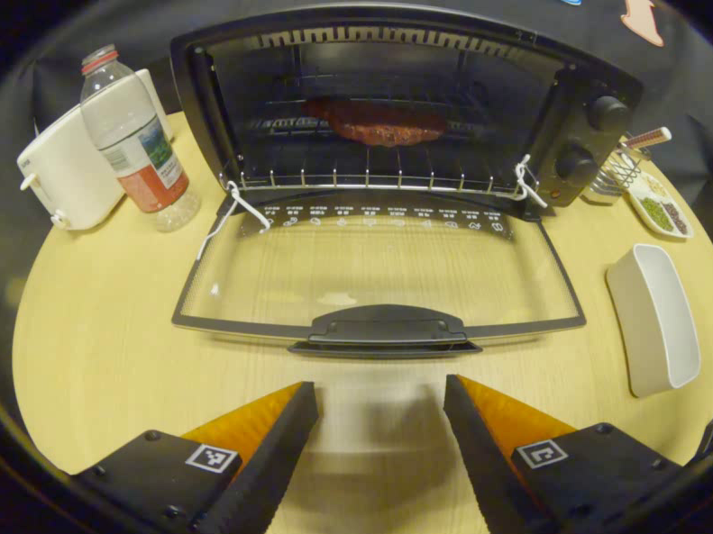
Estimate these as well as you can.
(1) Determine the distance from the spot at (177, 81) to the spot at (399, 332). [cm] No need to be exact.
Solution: Around 25 centimetres.
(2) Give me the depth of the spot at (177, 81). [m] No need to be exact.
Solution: Around 0.13 metres.
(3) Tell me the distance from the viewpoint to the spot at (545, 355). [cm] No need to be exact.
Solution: Around 18 centimetres.
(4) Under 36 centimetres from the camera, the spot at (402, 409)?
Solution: Yes.
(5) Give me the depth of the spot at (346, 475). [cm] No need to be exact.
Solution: Around 14 centimetres.
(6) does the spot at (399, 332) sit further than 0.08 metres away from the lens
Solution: Yes.
